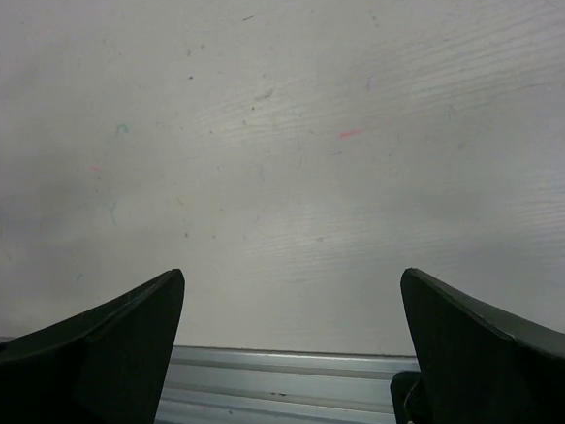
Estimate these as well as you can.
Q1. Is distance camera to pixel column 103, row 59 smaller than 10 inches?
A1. nope

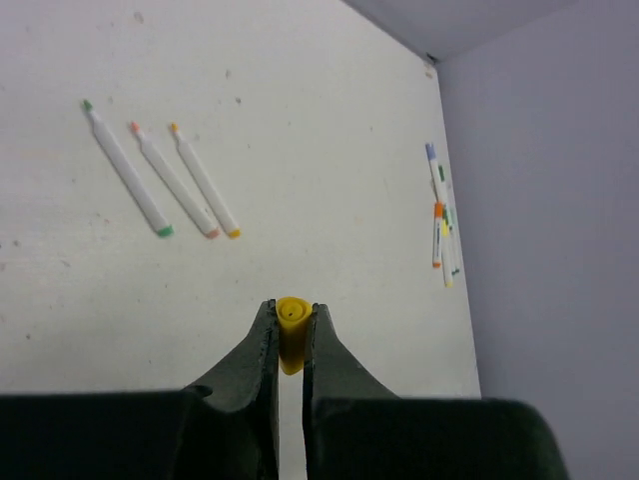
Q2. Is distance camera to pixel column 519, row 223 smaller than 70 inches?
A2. yep

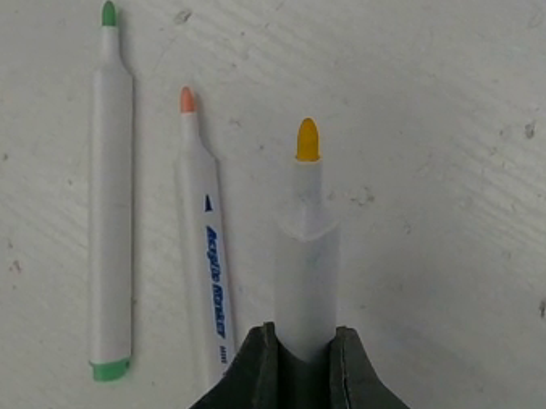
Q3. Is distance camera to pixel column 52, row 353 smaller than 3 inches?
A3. nope

